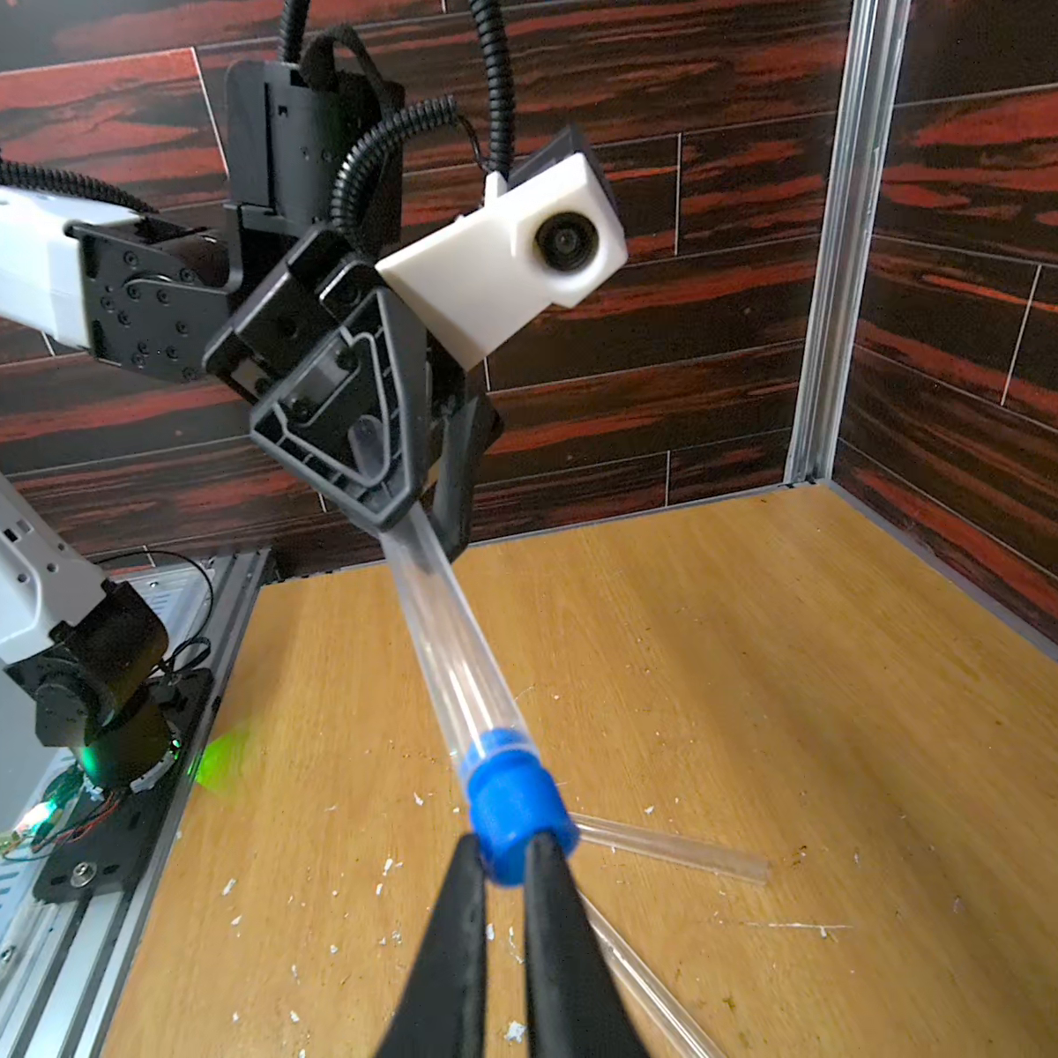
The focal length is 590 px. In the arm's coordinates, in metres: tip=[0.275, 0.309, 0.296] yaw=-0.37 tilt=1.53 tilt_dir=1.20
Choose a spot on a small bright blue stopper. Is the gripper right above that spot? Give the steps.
Small bright blue stopper: pixel (509, 801)
Going straight down, the gripper lands at: (496, 862)
Offset right in the picture ≈ 0.003 m
Offset up in the picture ≈ 0.004 m
Picture right, in the arm's axes = (cos(yaw), sin(yaw)) = (cos(-0.37), sin(-0.37)) = (0.932, -0.362)
Picture up, in the arm's axes = (-sin(yaw), cos(yaw)) = (0.362, 0.932)
Move = offset right * picture right + offset up * picture up = 0.003 * (0.932, -0.362) + 0.004 * (0.362, 0.932) = (0.004, 0.003) m
Target = tip + move = (0.275, 0.309) + (0.004, 0.003) = (0.279, 0.312) m
Distance to move = sqrt(0.004^2 + 0.003^2) = 0.005 m
Lined up (within 0.02 m)? 0.005 < 0.02, so yes
